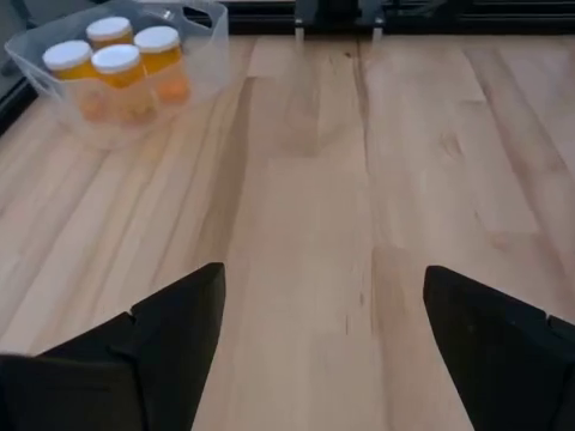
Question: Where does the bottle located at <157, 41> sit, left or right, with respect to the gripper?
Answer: Left, I think.

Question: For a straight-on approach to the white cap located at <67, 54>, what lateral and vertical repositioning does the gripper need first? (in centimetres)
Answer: The offset is 24.1 cm left and 7.9 cm up.

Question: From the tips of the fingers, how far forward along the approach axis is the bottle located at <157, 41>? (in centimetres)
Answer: The bottle located at <157, 41> is 33.9 cm ahead.

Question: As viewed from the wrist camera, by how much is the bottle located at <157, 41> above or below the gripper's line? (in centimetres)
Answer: About 9.2 cm up.

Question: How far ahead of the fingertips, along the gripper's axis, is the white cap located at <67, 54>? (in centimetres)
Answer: 32.0 cm or so.

